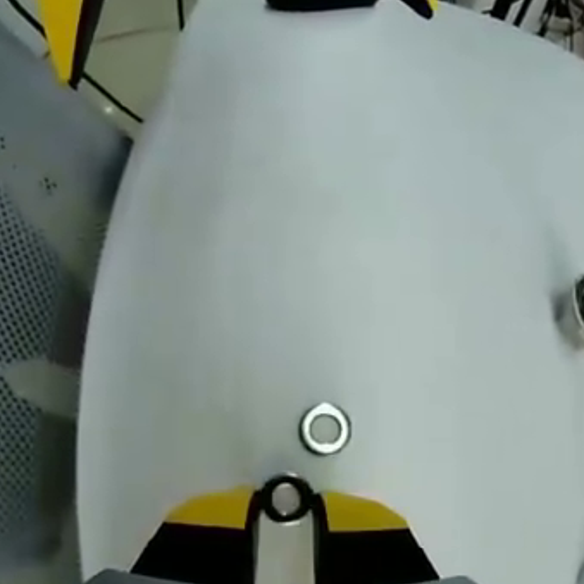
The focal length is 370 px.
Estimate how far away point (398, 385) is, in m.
0.132
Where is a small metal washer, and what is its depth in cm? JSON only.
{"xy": [324, 409], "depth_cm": 13.0}
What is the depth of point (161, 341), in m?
0.139
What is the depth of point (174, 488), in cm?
12.2
